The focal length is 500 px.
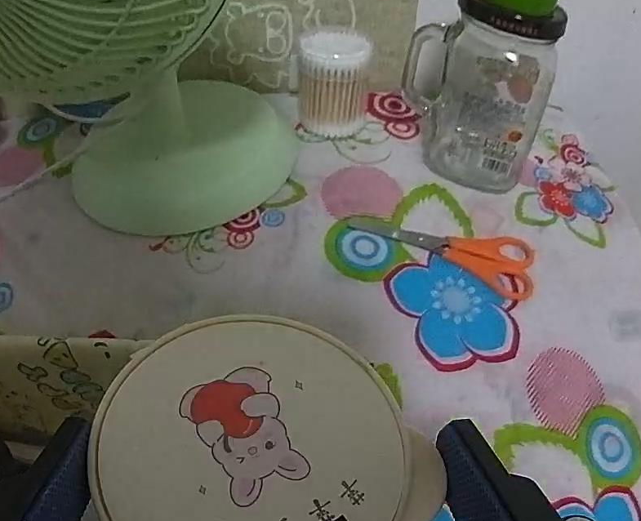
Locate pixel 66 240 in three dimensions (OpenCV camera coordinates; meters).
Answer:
(-0.173, -0.016, 0.314)

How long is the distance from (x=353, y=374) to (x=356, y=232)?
0.212 m

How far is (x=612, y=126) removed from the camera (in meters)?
0.492

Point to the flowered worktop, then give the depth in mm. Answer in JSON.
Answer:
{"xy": [126, 273], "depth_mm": 298}

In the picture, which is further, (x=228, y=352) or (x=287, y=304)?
(x=287, y=304)

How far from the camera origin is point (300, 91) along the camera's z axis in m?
0.379

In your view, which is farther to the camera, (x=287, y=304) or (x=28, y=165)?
(x=28, y=165)

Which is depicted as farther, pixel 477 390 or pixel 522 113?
pixel 522 113

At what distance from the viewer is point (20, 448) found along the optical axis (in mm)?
192

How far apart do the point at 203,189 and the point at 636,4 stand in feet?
1.461

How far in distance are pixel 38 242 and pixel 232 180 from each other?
144 millimetres

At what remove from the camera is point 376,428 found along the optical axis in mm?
110

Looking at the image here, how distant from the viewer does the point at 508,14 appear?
0.846ft

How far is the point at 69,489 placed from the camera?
0.285ft

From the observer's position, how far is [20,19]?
0.163m

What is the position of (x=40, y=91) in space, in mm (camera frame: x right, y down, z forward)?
(-136, -86, 211)

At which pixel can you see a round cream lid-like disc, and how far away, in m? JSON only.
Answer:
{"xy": [249, 460], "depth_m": 0.101}

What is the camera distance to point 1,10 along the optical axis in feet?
0.513

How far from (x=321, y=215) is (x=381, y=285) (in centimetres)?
6.7
